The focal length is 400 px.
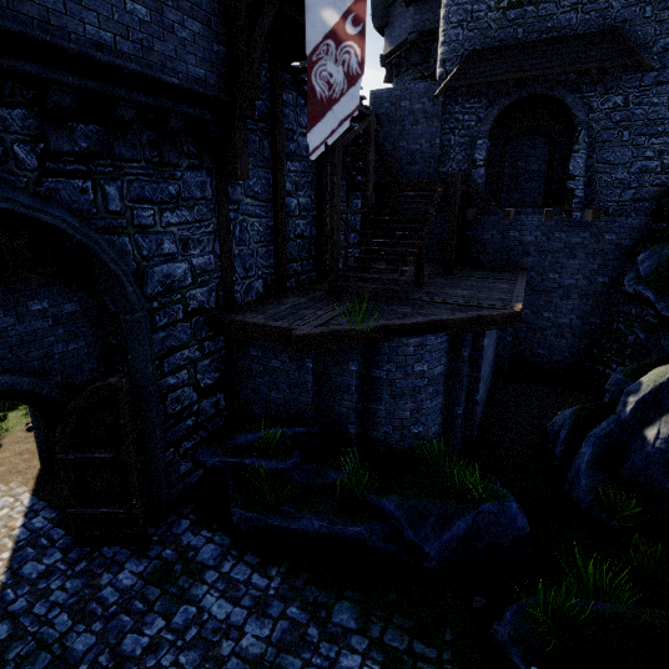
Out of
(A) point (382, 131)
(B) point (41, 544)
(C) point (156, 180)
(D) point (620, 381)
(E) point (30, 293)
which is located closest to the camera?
(E) point (30, 293)

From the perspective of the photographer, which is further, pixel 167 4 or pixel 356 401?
pixel 356 401

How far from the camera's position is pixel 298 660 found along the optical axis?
18.9 feet

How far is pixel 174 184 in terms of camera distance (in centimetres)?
738

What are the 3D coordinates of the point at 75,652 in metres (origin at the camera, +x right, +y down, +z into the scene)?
(-3.88, 4.69, 6.09)

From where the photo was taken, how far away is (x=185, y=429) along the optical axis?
8775 mm

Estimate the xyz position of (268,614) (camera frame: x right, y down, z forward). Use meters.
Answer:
(-1.04, 4.30, 6.46)

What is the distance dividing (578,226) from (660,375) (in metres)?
7.53

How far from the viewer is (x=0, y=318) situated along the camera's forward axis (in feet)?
19.6

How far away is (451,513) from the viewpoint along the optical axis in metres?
7.36

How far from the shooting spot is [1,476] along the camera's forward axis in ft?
31.6

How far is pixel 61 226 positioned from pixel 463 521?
799 centimetres

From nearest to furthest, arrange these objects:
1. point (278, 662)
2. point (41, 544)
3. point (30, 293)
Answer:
point (278, 662) → point (30, 293) → point (41, 544)

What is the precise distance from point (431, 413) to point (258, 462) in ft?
13.0

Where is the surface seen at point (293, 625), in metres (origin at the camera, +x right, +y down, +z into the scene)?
(-0.63, 4.32, 6.26)

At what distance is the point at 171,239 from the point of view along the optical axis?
755 cm

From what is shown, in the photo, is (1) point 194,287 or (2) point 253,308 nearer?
(1) point 194,287

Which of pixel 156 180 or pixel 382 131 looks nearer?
pixel 156 180

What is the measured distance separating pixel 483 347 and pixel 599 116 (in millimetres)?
9641

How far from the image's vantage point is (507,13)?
13.5 metres

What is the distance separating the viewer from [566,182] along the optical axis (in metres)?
14.9

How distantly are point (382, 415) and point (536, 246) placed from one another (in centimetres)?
1021

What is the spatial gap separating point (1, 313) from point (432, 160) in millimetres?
14939
